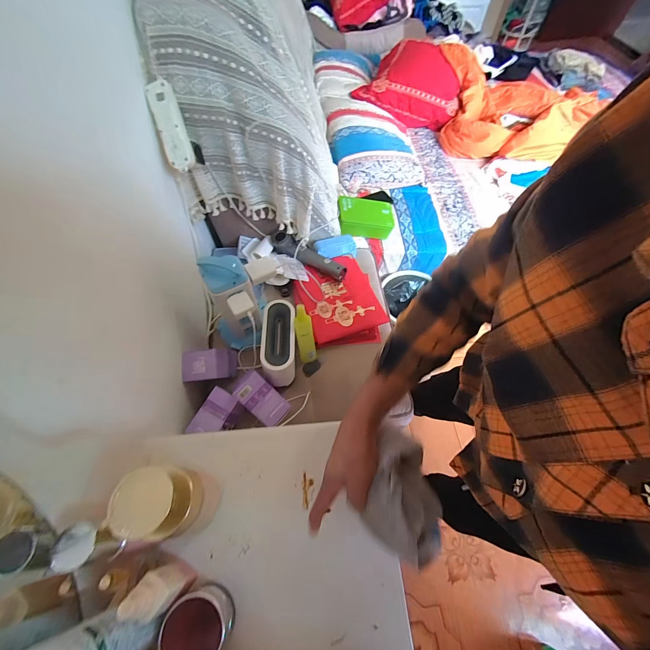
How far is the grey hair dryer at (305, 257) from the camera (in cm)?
99.3
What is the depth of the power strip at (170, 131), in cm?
69.3
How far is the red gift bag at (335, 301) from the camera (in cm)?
96.6
